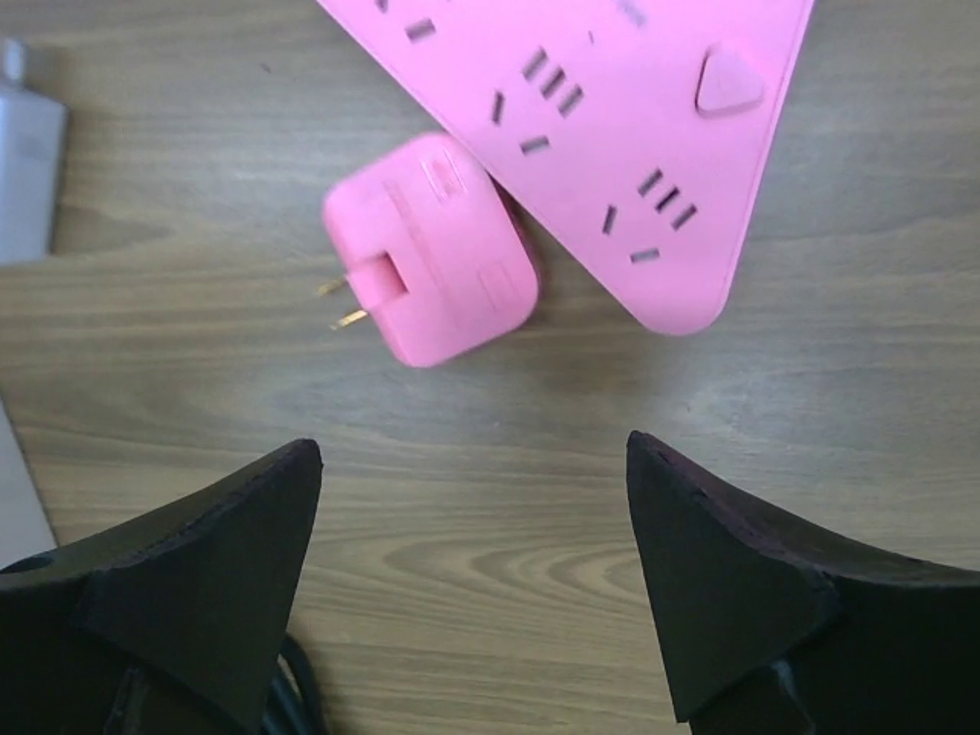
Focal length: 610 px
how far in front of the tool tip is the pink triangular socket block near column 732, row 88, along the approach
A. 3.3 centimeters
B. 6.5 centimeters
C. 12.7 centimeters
B
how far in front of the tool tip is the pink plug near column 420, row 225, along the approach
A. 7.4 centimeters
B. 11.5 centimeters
A
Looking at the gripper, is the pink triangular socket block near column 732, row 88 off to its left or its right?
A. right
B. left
A
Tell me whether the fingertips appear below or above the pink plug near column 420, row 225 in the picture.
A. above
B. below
B
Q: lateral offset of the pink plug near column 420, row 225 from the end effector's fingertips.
1.7 centimeters to the left
